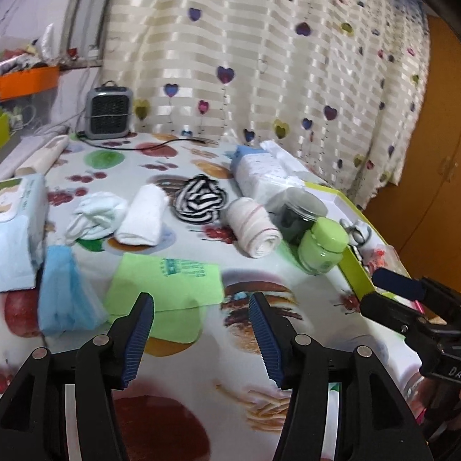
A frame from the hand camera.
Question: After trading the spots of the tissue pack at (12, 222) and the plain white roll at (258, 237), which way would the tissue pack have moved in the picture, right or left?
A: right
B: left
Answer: A: right

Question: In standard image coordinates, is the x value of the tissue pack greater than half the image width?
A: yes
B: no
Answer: B: no

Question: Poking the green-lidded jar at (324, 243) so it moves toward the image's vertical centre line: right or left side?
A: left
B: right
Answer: B: right

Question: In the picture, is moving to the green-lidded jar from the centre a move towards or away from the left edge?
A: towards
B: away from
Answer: B: away from

